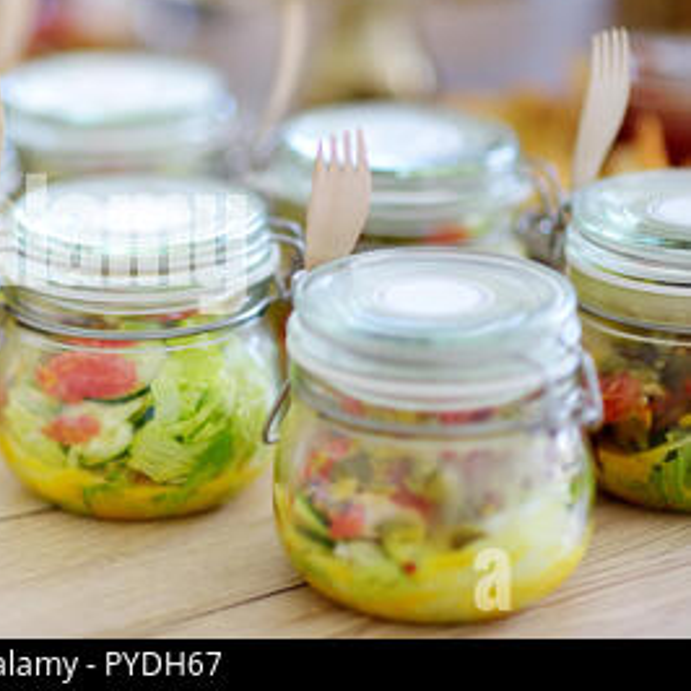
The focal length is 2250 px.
If you measured straight from the metal clasp on jar located at [544, 216] to the sliced tomato located at [87, 375] with a ruler, what would you get? Use mm. Answer: 182
If you measured straight from the glass jar lid located at [435, 328] to pixel [253, 513] with a ruler, what would you get? Use mm. Answer: 131
If you measured straight from the mason jar with lid located at [435, 435] to pixel [629, 552] with a ruler, what would you get? Use mm. Answer: 105
If you measured straight from pixel [315, 494] to pixel [346, 331] with a ruler, what would you get? Use mm. Answer: 51
What's the depth to the sliced tomato located at [87, 375]? Use mm. Answer: 728
Compare the depth of the metal clasp on jar located at [544, 216] and the glass jar lid located at [435, 328]; which is closer to the camera? Answer: glass jar lid
What depth does the camera see the mason jar with lid located at [435, 435] at? Use mm. Answer: 662
